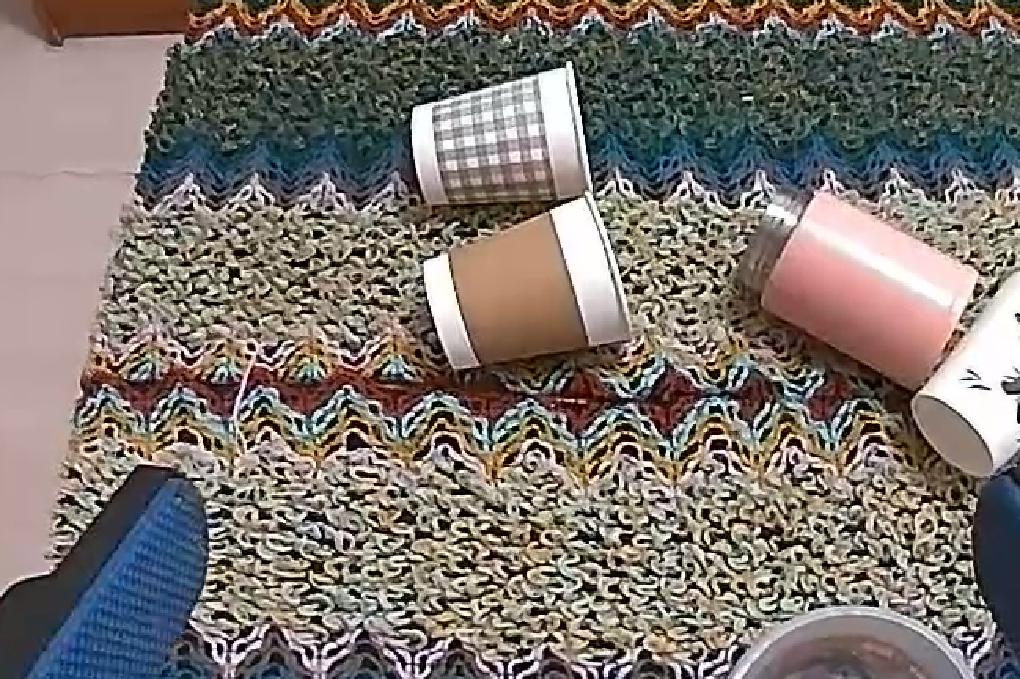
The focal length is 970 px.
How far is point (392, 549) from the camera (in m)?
0.400
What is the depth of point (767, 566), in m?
0.399
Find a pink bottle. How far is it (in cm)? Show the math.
Pixel: (825, 264)
Edges: (755, 229), (952, 334)
Apparent size = √((952 - 755)² + (334 - 229)²) = 223 px
True size ≈ 10.3 cm
Depth = focal length · true size / apparent size = 970 · 10.3 / 223 = 44.8 cm
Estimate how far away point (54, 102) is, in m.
1.431
